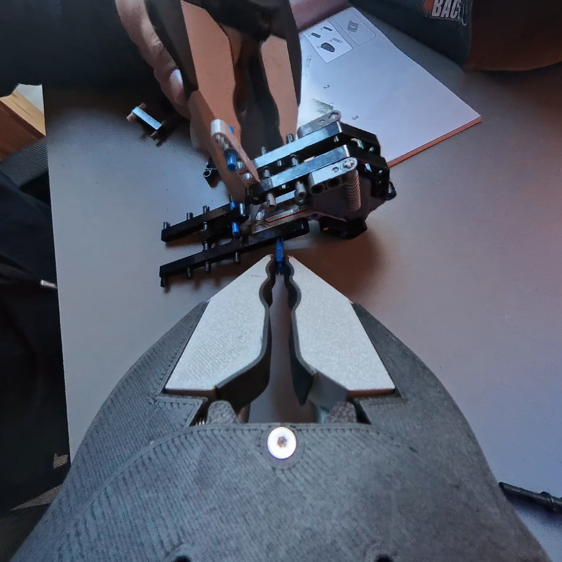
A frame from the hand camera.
Which of these two is further from the camera: the spot at pixel (x=122, y=134), the model at (x=328, y=182)?
The spot at pixel (x=122, y=134).
Could you check if the black rod at (x=532, y=498) is closer to the camera than 0.071 metres? Write 1 for yes and 0 for no.
0
Distance of the spot at pixel (x=269, y=400) from the lens?
Close to 0.142 metres.
Please tell me the depth of the spot at pixel (x=491, y=467) as seen from the camera.
0.113 metres or so.
What's the as-the-crow-flies distance from the spot at pixel (x=236, y=50) to the black rod at (x=532, y=498)?
They're about 0.291 metres apart.
Guess how far the spot at pixel (x=376, y=418) is from the lens.
About 0.058 metres.
